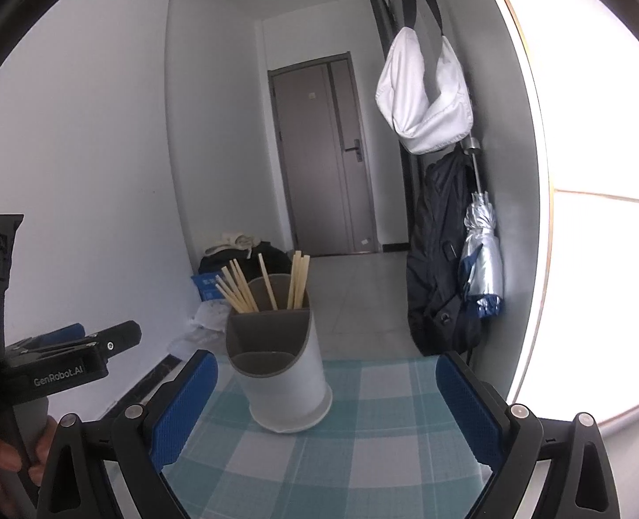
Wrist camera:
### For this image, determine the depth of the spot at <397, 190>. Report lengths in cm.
Roughly 237.0 cm from the viewpoint.

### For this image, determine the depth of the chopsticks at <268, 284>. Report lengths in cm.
Roughly 34.9 cm from the viewpoint.

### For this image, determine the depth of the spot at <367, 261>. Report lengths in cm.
Roughly 236.9 cm from the viewpoint.

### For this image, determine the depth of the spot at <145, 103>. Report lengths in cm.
Roughly 100.7 cm from the viewpoint.

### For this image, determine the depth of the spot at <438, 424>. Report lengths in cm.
Roughly 26.0 cm from the viewpoint.

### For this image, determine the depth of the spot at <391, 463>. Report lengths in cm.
Roughly 22.3 cm from the viewpoint.

